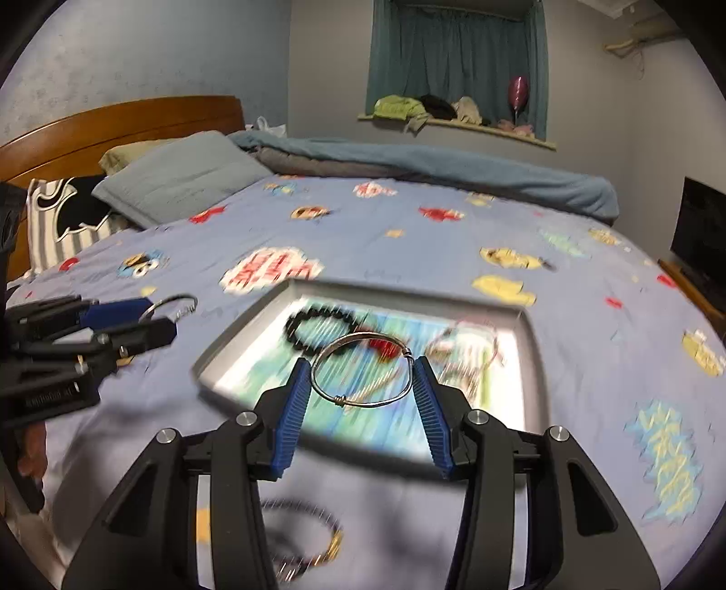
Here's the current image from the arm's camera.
From the camera, the point at <242, 129> is more distant than the point at <193, 447> by 1410 mm.
The vector from the point at <441, 81> to the point at <193, 447> has a length of 2990 mm.
Relative to the point at <503, 237>, the point at <326, 199> is further back by 231 mm.
The scene depth at the point at <449, 356> is 268 mm.
